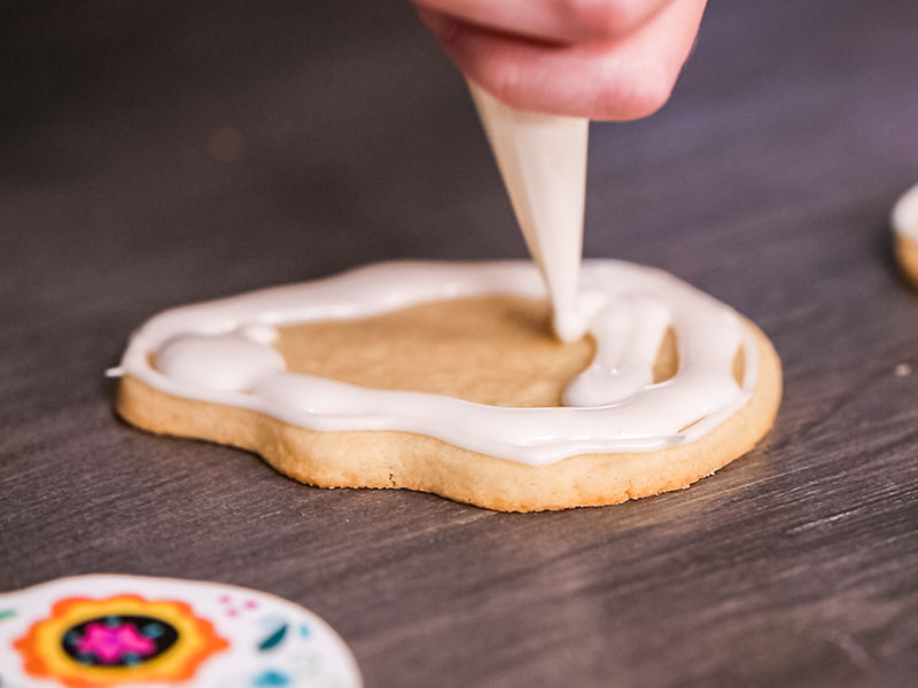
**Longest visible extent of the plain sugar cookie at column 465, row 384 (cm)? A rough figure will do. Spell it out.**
Nine centimetres.

